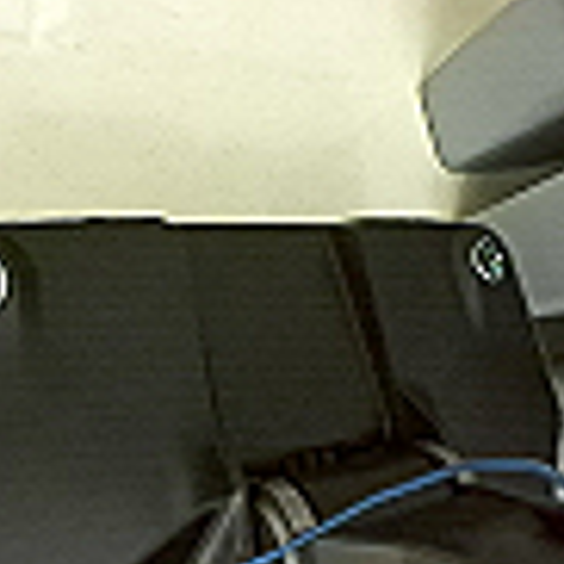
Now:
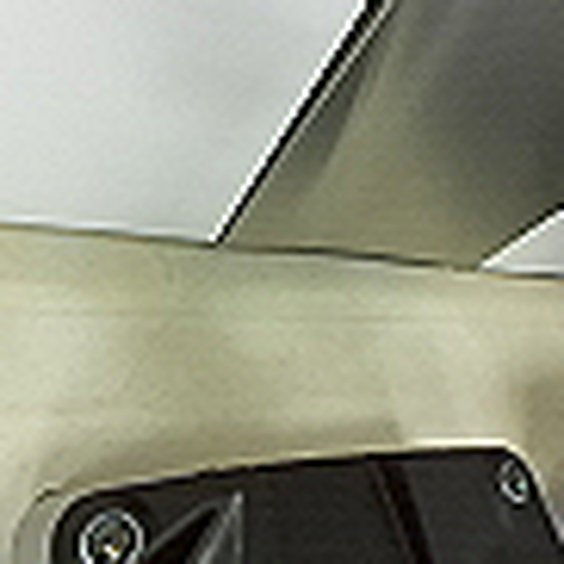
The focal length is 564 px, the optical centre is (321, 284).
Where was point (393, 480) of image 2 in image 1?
[347, 252]
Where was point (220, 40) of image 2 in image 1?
out of view
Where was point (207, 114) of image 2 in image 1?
out of view
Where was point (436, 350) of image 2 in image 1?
[425, 135]
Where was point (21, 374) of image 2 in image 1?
out of view
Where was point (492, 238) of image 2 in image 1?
out of view
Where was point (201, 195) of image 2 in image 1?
out of view
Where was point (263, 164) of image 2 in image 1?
out of view
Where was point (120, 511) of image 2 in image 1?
out of view
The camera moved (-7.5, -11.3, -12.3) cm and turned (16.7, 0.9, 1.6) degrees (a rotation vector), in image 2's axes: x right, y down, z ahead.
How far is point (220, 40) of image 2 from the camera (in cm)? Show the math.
In image 1: out of view, so can't triangulate
Depth ≈ 60.1 cm
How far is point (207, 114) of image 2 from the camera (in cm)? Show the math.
In image 1: out of view, so can't triangulate
Depth ≈ 69.6 cm
